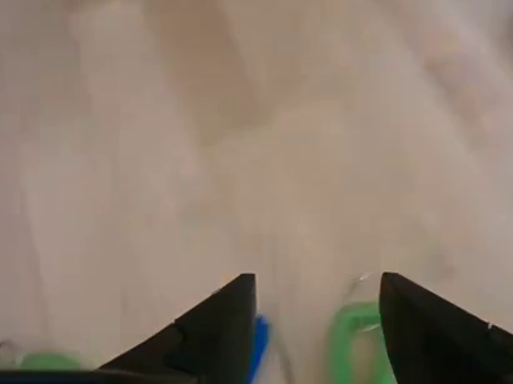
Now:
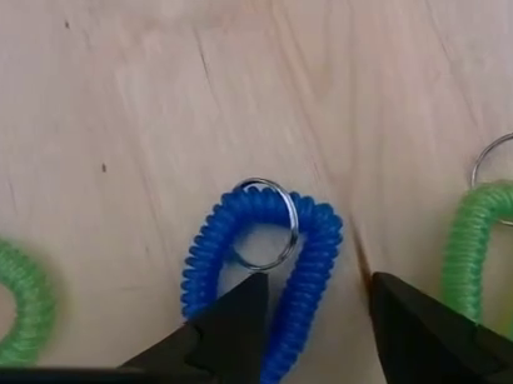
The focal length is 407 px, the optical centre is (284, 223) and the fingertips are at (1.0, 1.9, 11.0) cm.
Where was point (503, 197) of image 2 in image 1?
[359, 313]
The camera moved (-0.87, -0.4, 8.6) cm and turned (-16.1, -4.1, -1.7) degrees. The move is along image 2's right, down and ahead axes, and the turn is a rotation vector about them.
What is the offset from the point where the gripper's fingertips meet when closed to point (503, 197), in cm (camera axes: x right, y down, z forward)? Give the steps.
Match in image 1: (359, 313)
Lens distortion: small
Corrected for the turn = (359, 313) rotated by (16.1, 4.1, 1.7) degrees = (387, 200)
Shift in x = 387 - 503 = -116 px
Pixels from centre = 387 - 284 = 103 px
Depth = (focal length · move right - pixels from centre · move ahead) / shift = (407 · (-0.87) - 103 · 8.6) / (-116) = (-354.09 - 885.8) / (-116) = -1239.89 / (-116) = 10.7 cm
Right of the camera = (x - centre x) · depth / focal length = (503 - 284) · 10.7 / 407 = 5.8 cm
Down from the camera = (y - centre y) · depth / focal length = (197 - 223) · 10.7 / 407 = -0.7 cm
Offset = (right, down, depth) - fingertips = (5.8, -0.7, 10.7) - (1.0, 1.9, 11.0) = (4.8, -2.6, -0.3) cm
Between the fingers? no
